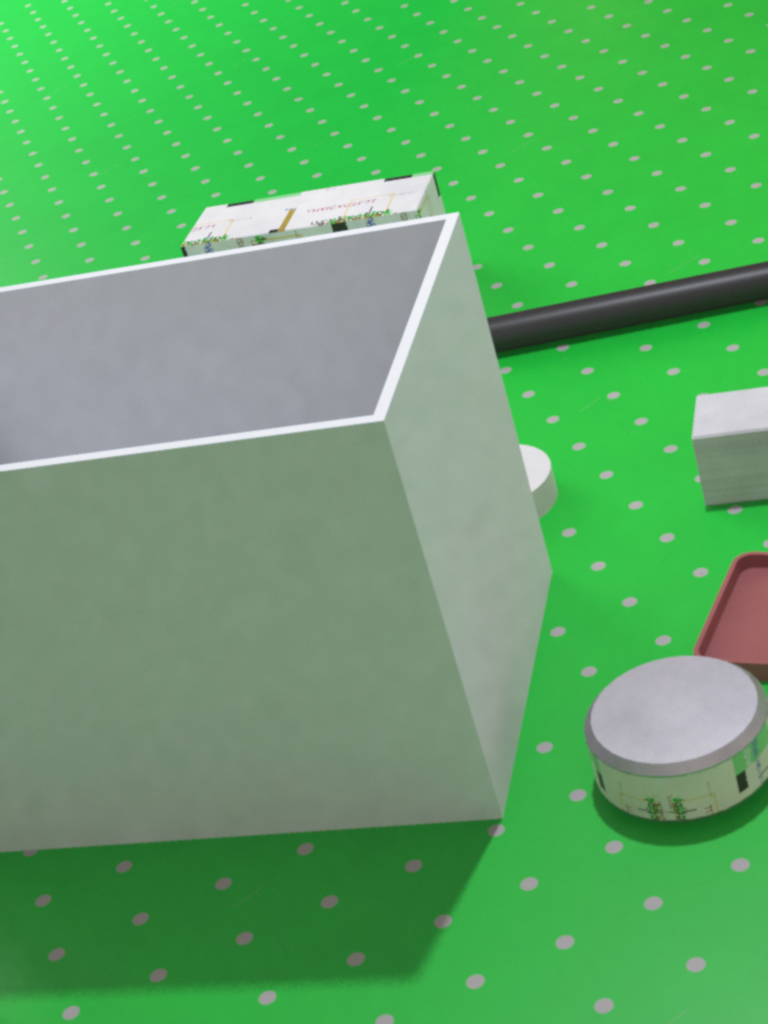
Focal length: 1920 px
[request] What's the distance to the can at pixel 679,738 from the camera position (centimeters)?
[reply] 86
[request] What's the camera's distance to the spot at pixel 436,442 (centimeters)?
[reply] 87
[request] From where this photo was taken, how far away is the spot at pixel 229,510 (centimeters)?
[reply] 83
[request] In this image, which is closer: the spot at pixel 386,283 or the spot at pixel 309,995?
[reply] spot at pixel 309,995
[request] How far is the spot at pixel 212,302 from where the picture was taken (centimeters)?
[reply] 100
